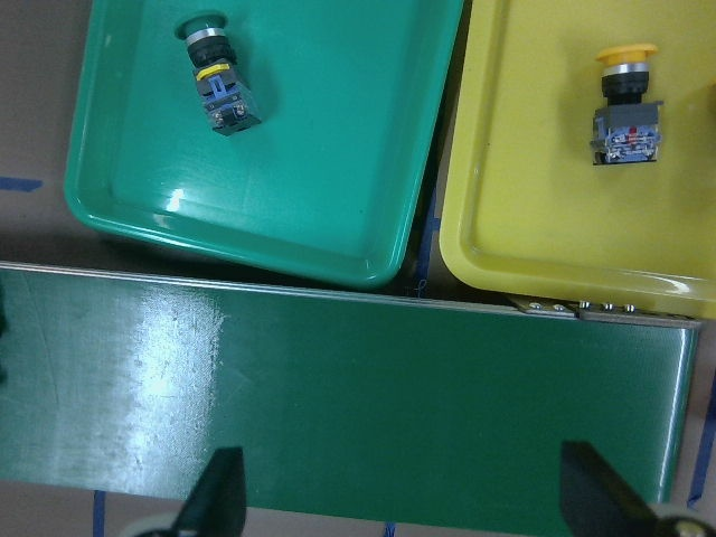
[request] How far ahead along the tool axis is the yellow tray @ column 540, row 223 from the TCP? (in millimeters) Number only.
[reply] 236
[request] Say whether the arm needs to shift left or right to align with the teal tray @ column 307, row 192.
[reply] left
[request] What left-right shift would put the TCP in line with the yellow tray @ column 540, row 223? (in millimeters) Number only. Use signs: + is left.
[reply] -121
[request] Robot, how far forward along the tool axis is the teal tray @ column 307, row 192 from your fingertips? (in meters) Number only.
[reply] 0.244
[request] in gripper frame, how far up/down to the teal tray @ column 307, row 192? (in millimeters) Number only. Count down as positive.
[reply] -88
